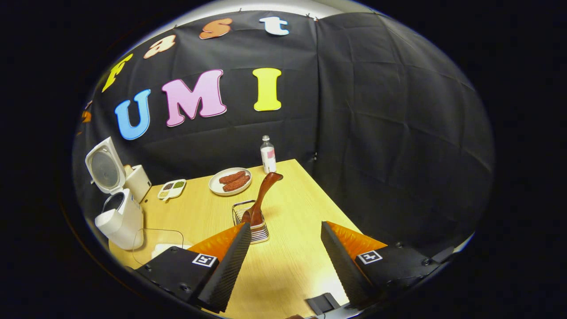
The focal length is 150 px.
Camera-to-spot at column 312, row 214 range? Answer in mm.

Approximately 402 mm.

Is the camera more than 200 mm away from the spot at column 287, row 220?

Yep.

How far from the camera would you say the spot at column 190, row 218 is? Answer in mm.

Approximately 399 mm.

Is it the case that the spot at column 176, row 210 is closer to the camera than the spot at column 207, row 171?

Yep.

How far is the spot at column 351, row 87 from the spot at column 176, row 210? Answer in mm.

Approximately 1136 mm.

Between the spot at column 312, row 214 and the spot at column 207, row 171, how far is it? Answer in mm.

Approximately 683 mm.

